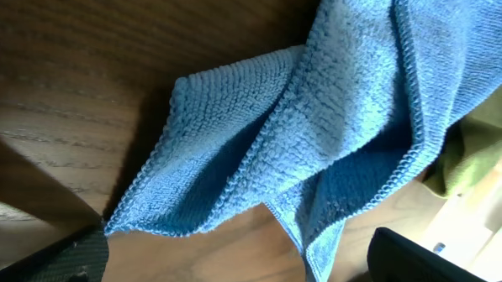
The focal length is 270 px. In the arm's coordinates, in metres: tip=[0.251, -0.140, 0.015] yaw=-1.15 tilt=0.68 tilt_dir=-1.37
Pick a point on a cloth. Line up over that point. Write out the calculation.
Cloth: at (304, 129)
Where the gripper would land: (217, 224)
Offset right in the picture ≈ 0.037 m
Offset up in the picture ≈ 0.029 m
Picture right, in the arm's axes = (cos(yaw), sin(yaw)) = (cos(-1.15), sin(-1.15)) = (0.408, -0.913)
Picture up, in the arm's axes = (-sin(yaw), cos(yaw)) = (0.913, 0.408)
Move = offset right × picture right + offset up × picture up = 0.037 × (0.408, -0.913) + 0.029 × (0.913, 0.408) = (0.042, -0.022) m
New position = tip + move = (0.251, -0.140) + (0.042, -0.022) = (0.293, -0.162) m
Length of the move = √(0.042² + (-0.022)²) = 0.047 m
Lined up before the move (within 0.02 m)? 0.047 ≥ 0.02, so no
